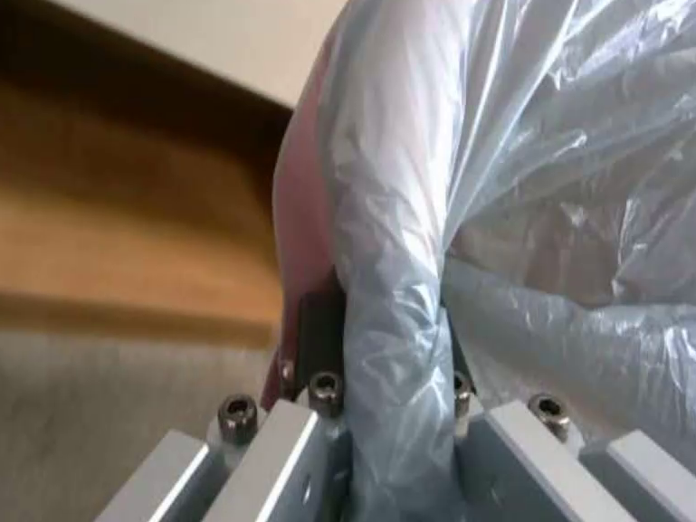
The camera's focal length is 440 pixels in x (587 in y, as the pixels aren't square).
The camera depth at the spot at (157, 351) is 18.9 inches.
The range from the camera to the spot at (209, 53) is 10.6 inches.
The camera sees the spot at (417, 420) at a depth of 3.7 inches.
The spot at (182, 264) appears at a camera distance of 18.5 inches.
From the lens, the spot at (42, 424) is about 15.0 inches away.
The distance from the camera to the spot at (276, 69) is 11.5 inches.
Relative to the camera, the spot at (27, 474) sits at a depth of 14.1 inches.
